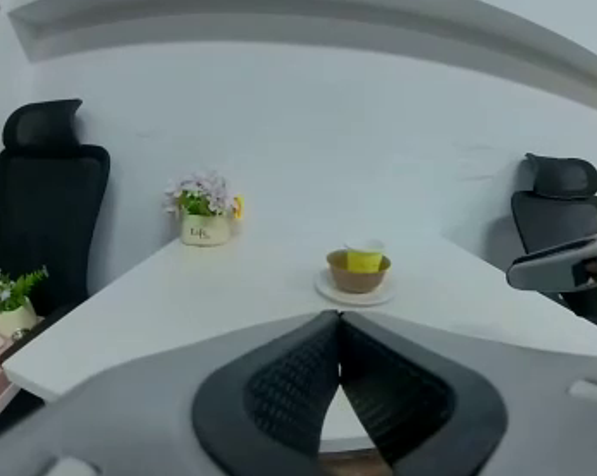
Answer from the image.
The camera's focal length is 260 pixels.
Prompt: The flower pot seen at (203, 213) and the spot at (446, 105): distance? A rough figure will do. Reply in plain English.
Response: That's roughly 79 centimeters.

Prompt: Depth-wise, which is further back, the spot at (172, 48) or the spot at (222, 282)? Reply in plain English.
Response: It would be the spot at (172, 48).

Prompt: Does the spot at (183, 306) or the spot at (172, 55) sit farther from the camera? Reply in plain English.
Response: The spot at (172, 55), it's more distant.

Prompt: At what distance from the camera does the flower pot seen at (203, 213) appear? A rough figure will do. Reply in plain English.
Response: It's 65 centimeters away.

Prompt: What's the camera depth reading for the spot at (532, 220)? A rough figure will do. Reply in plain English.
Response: The depth is 61 centimeters.

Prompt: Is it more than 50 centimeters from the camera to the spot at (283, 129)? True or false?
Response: true

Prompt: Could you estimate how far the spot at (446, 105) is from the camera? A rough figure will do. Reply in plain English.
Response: It's 66 centimeters away.

